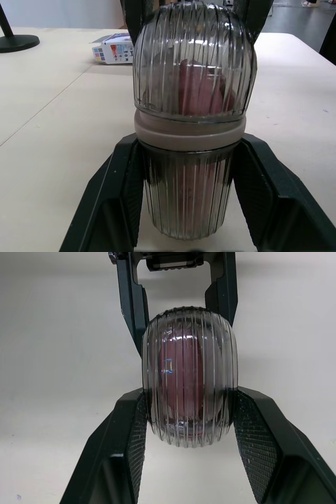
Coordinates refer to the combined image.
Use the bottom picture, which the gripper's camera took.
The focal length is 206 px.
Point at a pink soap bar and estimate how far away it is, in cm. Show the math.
Position in the image: (181, 378)
Edges: (178, 331), (185, 418)
Apparent size = sqrt((185 - 178)^2 + (418 - 331)^2) = 87 px
Actual size: about 3.6 cm
Distance from the camera = focal length * actual size / apparent size = 206 * 3.6 / 87 = 8.5 cm
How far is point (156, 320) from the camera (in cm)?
9.4
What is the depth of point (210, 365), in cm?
8.1
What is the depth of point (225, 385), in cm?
8.5
